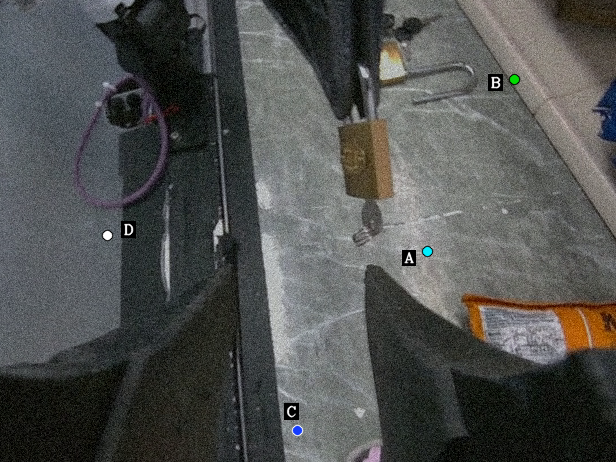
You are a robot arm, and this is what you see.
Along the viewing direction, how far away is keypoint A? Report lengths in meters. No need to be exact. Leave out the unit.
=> 0.45
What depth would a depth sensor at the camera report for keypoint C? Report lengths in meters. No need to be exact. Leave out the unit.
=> 0.41
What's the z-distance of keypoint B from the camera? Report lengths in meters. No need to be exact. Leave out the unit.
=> 0.50
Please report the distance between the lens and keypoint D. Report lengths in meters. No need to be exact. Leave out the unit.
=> 0.52
